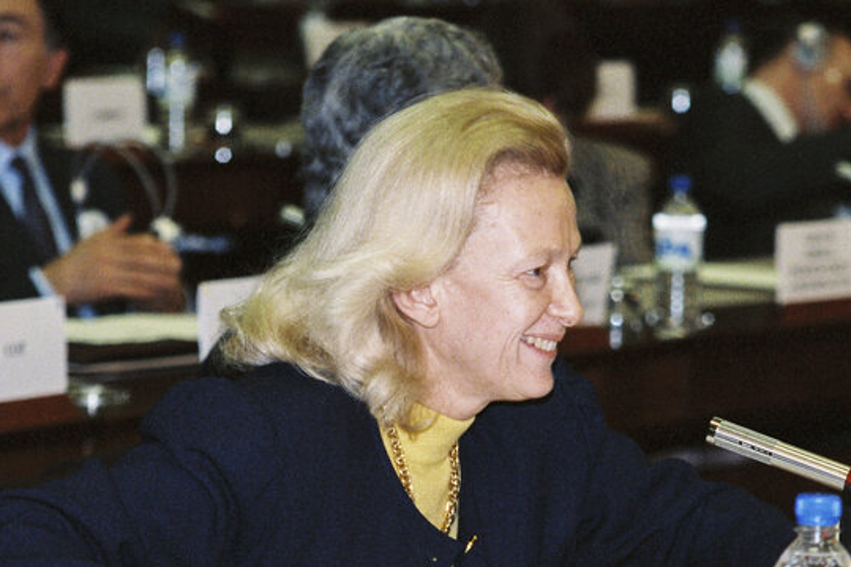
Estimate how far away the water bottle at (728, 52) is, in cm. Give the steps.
Opposite edges: (735, 20), (727, 93)
True size: about 27.1 cm
Apparent size = sqrt((735 - 727)^2 + (93 - 20)^2) = 73 px
Focal length: about 3220 px
Distance = focal length * true size / apparent size = 3220 * 27.1 / 73 = 1195.4 cm
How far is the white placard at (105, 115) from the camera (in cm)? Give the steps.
Opposite edges: (62, 111), (147, 111)
True size: about 22.9 cm
Apparent size = 147 - 62 = 85 px
Distance = focal length * true size / apparent size = 3220 * 22.9 / 85 = 867.5 cm
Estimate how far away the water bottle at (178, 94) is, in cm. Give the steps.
Opposite edges: (181, 33), (171, 155)
True size: about 36.9 cm
Apparent size = sqrt((181 - 171)^2 + (155 - 33)^2) = 122 px
Distance = focal length * true size / apparent size = 3220 * 36.9 / 122 = 973.9 cm
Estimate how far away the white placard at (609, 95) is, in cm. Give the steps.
Opposite edges: (612, 60), (612, 122)
True size: about 20.6 cm
Apparent size = 122 - 60 = 62 px
Distance = focal length * true size / apparent size = 3220 * 20.6 / 62 = 1069.9 cm
